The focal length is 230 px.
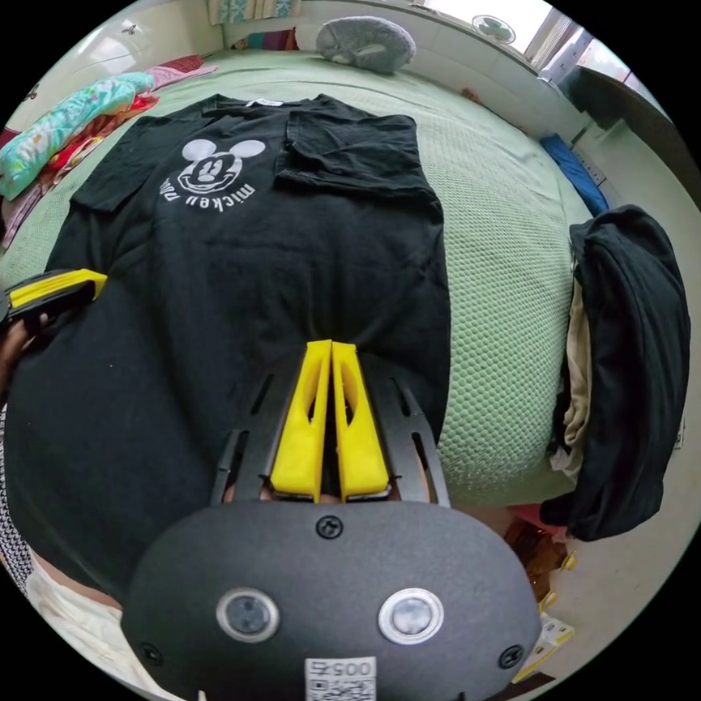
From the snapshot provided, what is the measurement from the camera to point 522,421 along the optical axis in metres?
0.187

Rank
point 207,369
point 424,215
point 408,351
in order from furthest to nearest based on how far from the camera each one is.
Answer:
point 424,215, point 408,351, point 207,369

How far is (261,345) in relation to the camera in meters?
0.154

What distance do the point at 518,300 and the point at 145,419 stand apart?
378mm

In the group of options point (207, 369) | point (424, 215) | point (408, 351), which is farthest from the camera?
point (424, 215)

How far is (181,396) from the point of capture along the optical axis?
134mm

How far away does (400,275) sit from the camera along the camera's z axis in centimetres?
18.7

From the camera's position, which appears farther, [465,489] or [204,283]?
[465,489]

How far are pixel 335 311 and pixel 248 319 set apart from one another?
66 millimetres

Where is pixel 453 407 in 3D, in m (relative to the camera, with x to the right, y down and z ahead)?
(0.087, 0.047, 0.175)

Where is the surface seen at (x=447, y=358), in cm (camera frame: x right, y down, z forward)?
(8.2, 0.6, 18.0)

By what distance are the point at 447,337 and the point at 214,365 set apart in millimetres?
186

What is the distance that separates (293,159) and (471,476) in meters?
0.393

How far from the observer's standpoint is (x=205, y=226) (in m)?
0.171

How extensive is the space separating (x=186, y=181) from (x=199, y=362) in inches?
9.21

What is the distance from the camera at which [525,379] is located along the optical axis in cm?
19.4

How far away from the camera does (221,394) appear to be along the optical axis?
14.0 cm

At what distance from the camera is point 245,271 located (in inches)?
6.45

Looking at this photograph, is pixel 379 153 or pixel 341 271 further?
pixel 379 153

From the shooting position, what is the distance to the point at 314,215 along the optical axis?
0.191m

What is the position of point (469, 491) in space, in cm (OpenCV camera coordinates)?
(12.8, 14.7, 19.2)

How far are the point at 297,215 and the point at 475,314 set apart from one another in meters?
0.194
